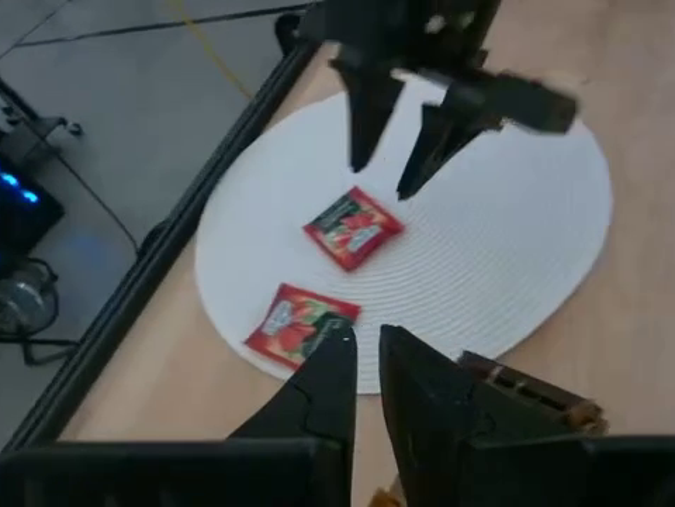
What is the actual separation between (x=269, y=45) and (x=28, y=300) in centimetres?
195.3

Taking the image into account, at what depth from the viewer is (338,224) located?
41.9 cm

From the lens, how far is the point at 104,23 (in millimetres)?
4042

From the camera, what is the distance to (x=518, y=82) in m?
0.234

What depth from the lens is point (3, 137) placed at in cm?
275.0

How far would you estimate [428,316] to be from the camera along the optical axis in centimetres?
33.9

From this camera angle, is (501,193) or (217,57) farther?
(217,57)

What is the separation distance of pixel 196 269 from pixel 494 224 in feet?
0.918

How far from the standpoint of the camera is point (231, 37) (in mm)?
2988

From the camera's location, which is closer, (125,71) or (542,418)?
(542,418)

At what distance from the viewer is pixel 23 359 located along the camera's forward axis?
5.673ft

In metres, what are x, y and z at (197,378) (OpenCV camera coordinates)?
(-0.116, 0.103, 0.371)

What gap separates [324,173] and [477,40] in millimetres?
234

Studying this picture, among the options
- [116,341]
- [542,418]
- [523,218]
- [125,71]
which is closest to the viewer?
[542,418]

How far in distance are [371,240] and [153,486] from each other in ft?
1.196

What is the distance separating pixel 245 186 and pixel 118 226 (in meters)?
1.897

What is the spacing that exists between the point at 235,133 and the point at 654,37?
44.7cm

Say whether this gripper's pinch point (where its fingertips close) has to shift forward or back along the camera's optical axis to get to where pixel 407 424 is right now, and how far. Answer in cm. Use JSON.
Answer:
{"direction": "back", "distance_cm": 2.8}

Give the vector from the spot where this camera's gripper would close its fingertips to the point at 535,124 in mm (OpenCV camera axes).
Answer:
(91, -83, 117)

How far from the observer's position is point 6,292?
1.585m

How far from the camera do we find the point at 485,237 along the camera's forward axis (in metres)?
0.366

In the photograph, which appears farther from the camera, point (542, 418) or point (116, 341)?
point (116, 341)

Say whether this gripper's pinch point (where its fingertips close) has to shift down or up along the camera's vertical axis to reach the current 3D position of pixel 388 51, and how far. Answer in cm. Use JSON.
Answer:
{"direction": "up", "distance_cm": 12.0}

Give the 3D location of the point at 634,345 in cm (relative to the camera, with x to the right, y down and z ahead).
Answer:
(18.4, 5.7, 28.6)

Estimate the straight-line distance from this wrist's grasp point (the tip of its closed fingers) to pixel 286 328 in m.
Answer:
0.267

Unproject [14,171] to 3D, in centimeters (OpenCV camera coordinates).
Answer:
(-159.7, -40.7, 217.5)

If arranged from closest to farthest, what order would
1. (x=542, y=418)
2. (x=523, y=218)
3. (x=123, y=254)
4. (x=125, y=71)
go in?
(x=542, y=418), (x=523, y=218), (x=123, y=254), (x=125, y=71)
